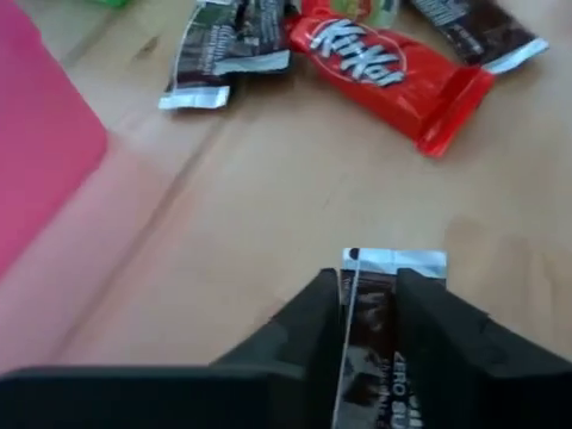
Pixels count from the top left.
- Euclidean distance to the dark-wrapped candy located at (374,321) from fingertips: 0.7 in
